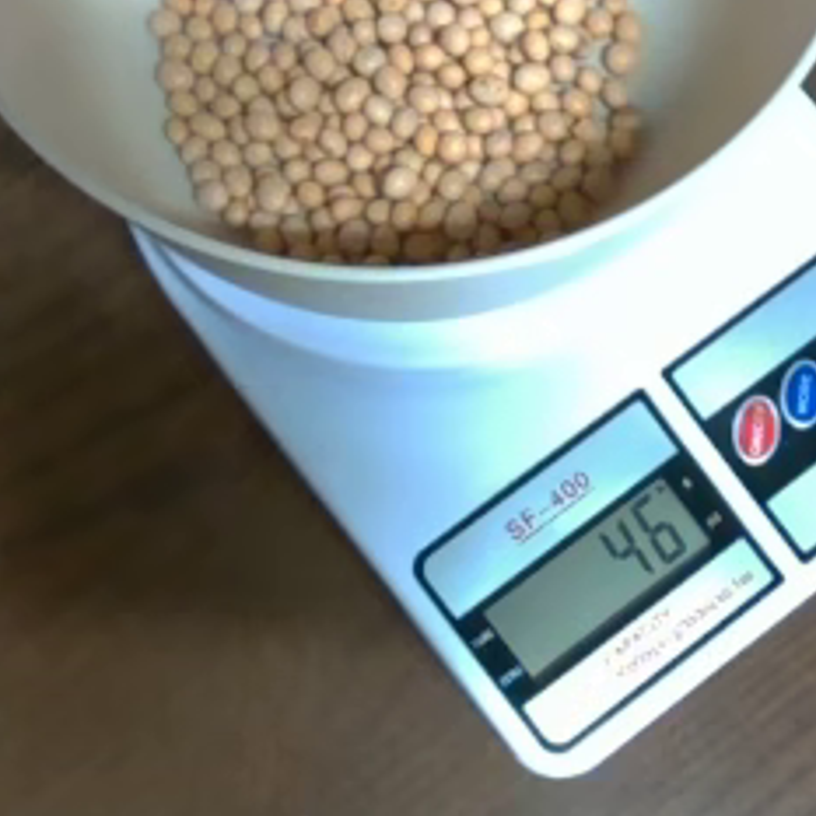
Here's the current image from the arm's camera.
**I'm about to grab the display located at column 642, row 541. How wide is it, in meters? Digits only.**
0.019

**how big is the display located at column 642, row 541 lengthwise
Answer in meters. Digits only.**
0.051

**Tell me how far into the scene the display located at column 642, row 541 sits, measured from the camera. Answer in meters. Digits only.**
0.259

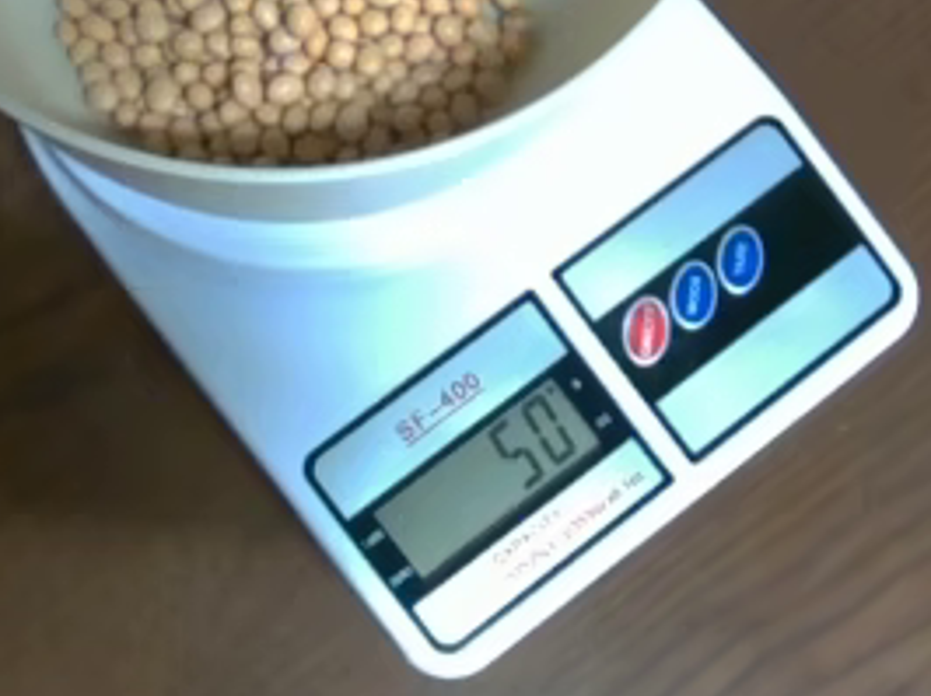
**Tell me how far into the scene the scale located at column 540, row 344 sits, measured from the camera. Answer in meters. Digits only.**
0.261

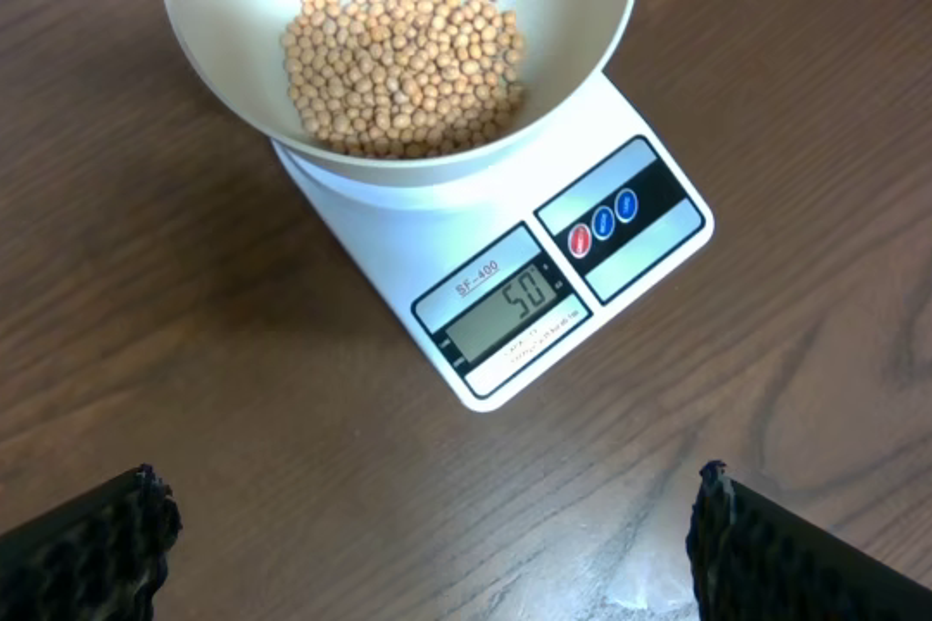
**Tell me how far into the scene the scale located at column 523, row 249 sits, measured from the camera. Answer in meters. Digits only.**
0.260

